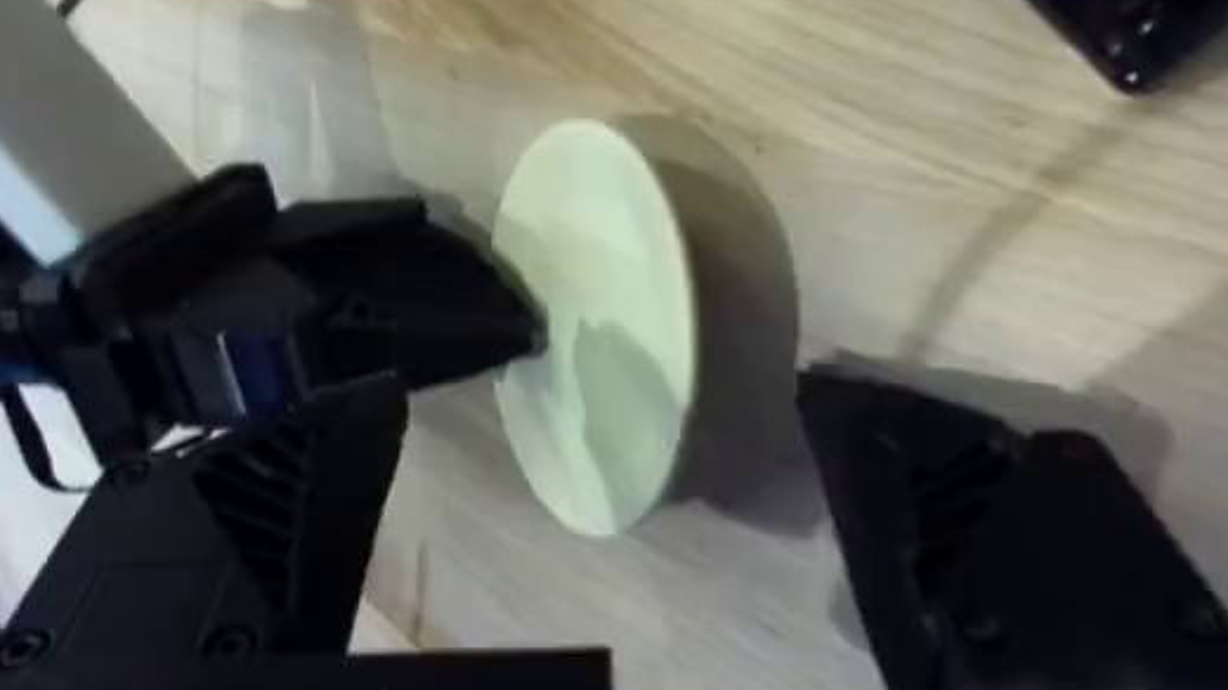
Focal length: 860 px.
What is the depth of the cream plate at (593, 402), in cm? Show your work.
Real span ≈ 11.4 cm
Edges: (593, 121), (600, 534)
Apparent span = √((600 − 593)² + (534 − 121)²) = 413 px
Distance = focal length × real span / apparent span = 860 × 11.4 / 413 = 23.7 cm
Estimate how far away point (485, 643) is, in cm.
32.1
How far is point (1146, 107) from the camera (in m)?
0.17
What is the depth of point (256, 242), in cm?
28.0
